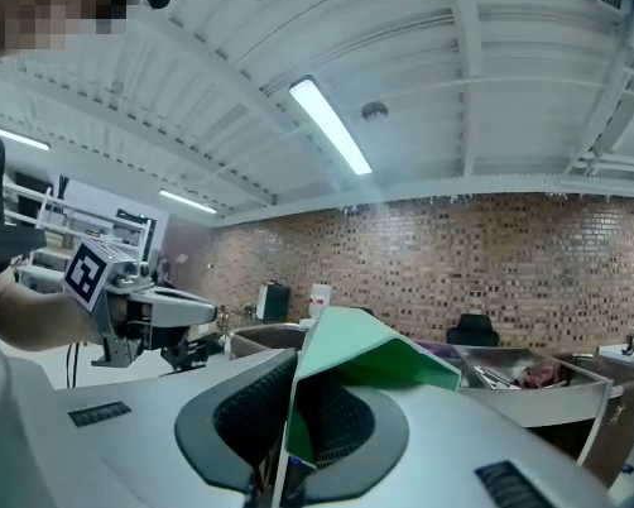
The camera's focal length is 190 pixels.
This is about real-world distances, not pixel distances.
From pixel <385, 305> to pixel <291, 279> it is 2.48 meters.
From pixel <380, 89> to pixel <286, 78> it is 1.36 meters.
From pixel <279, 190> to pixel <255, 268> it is 2.62 meters.
